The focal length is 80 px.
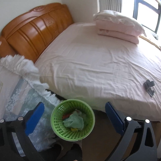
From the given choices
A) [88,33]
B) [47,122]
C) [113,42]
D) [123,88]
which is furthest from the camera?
[88,33]

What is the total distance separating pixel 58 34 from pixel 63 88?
912 mm

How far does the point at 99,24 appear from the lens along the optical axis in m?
0.766

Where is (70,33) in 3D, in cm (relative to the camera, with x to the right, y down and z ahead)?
(-12.9, -69.8, 98.5)

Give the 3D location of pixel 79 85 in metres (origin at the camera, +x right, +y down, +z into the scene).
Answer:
(-0.009, 0.038, 0.545)

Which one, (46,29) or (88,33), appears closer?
(46,29)

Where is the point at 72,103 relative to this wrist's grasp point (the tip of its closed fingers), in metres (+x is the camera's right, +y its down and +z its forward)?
(-0.047, 0.116, 0.376)

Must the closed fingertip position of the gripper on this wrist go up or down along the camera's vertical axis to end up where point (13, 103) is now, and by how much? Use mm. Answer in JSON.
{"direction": "down", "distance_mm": 54}

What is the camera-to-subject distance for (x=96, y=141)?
70.9cm

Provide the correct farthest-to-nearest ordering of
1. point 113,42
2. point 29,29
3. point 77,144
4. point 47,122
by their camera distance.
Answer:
1. point 113,42
2. point 77,144
3. point 29,29
4. point 47,122

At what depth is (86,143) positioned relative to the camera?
0.705 m

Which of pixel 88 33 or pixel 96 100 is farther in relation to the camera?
pixel 88 33

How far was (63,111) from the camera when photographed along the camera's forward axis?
53.9 cm

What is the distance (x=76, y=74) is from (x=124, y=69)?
0.426 m

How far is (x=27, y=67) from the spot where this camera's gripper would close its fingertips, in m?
0.269

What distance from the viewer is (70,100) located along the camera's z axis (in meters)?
0.470

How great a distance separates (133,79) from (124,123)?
0.615 m

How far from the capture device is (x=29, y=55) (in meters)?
0.646

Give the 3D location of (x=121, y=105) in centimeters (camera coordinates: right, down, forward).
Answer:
(30.0, 17.8, 47.0)

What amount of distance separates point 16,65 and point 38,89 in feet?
0.560

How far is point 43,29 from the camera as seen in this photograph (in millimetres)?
704

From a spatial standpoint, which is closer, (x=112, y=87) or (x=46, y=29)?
(x=112, y=87)

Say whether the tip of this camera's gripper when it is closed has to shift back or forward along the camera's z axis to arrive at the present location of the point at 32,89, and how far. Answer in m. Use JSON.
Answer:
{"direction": "forward", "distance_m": 0.179}

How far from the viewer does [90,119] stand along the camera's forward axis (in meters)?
0.498

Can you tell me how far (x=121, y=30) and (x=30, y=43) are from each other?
3.612 feet

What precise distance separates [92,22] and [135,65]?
4.015 feet

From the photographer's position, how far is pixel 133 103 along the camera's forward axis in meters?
0.440
